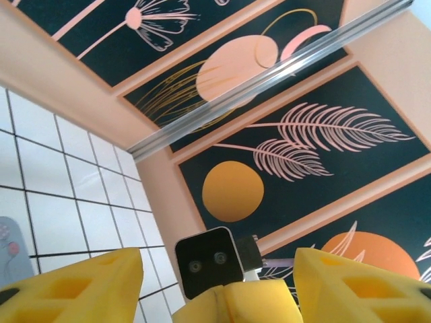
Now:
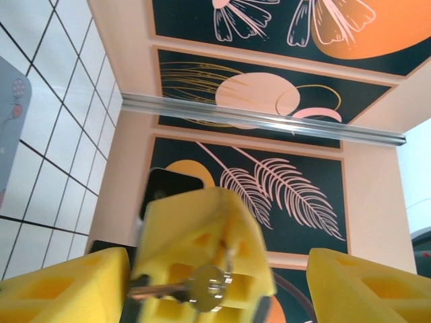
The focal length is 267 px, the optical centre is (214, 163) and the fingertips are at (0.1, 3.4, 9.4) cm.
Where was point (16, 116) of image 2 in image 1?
[15, 253]
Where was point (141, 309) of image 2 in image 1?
out of view
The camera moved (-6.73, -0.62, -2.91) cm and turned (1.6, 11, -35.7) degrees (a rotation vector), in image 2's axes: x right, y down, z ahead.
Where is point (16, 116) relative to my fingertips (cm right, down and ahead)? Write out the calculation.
In image 1: (15, 253)
Lens distortion: small
Without the rotation = (15, 253) rotated by (-1.6, -11, 35.7) degrees = (-101, 101)
Shift in x = -101 - 16 = -117 px
Pixels from centre = -101 - 214 = -315 px
Depth = (focal length × move right - pixels from centre × move ahead) / shift = (267 × (-6.73) - (-315) × (-2.91)) / (-117) = (-1796.91 - 916.65) / (-117) = -2713.56 / (-117) = 23.2 cm
Right of the camera ≈ -17.4 cm
Down from the camera ≈ -4.1 cm
Offset = (right, down, depth) - fingertips = (-17.4, -4.1, 23.2) - (0.1, 3.4, 9.4) = (-17.5, -7.5, 13.8) cm
Would the fingertips close on that exact spot? no
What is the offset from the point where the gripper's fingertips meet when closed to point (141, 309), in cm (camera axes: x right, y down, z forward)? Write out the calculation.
In image 1: out of view, so can't triangulate
Depth by eye ≈ 8.7 cm
Right of the camera = (x - centre x) × depth / focal length = (141 - 214) × 8.7 / 267 = -2.4 cm
Down from the camera = (y - centre y) × depth / focal length = (309 - 163) × 8.7 / 267 = 4.8 cm
Offset = (right, down, depth) - fingertips = (-2.4, 4.8, 8.7) - (0.1, 3.4, 9.4) = (-2.5, 1.4, -0.7) cm
Would the fingertips close on that exact spot? maybe
